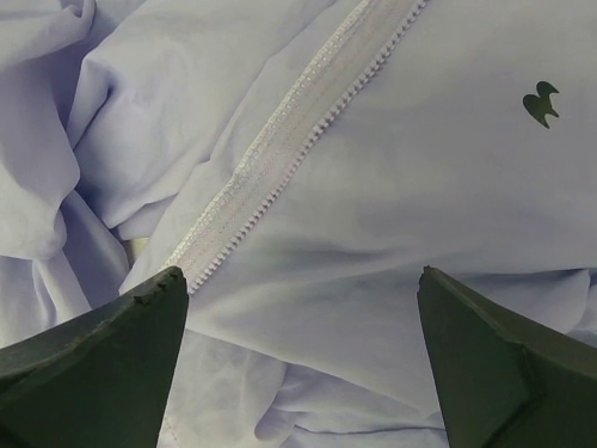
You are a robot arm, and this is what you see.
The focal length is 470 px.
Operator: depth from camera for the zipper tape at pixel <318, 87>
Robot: 190 mm
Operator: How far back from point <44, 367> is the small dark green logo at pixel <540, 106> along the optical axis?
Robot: 108 mm
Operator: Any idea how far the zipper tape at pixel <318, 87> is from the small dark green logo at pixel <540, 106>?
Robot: 88 mm
